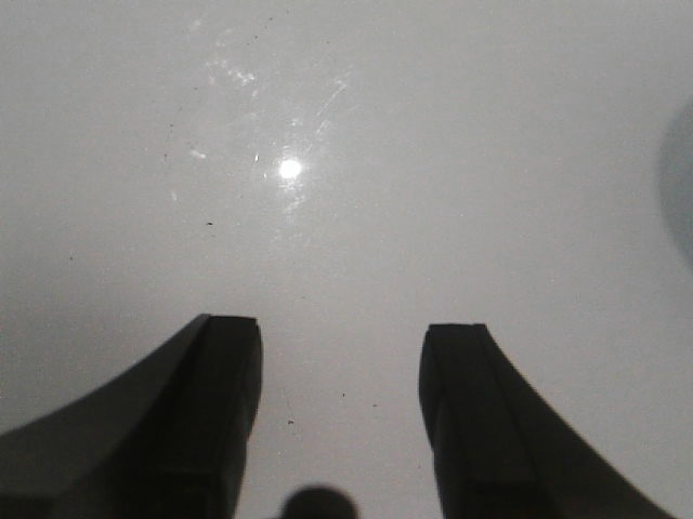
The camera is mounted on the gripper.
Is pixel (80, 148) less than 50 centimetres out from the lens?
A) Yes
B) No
A
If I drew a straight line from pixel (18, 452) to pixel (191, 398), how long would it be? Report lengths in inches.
1.0 inches
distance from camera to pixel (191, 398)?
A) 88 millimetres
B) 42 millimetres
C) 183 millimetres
A
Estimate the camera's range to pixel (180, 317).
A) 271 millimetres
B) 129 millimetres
A
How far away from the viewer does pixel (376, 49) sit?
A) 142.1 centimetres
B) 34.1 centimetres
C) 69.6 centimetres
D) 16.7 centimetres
B
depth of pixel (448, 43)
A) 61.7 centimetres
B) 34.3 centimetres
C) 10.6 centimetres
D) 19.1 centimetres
B
